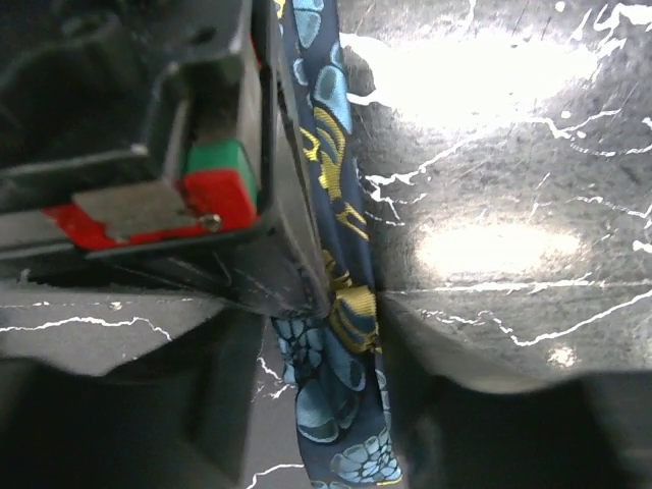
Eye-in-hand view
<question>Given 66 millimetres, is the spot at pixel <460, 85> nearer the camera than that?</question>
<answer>No</answer>
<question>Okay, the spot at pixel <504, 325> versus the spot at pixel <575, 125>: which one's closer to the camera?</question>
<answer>The spot at pixel <575, 125> is closer to the camera.</answer>
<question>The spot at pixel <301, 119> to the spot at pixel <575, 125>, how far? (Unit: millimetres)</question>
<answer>Somewhere around 90 millimetres.</answer>
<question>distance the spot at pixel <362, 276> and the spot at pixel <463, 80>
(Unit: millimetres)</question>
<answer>Around 72 millimetres, point to point.</answer>
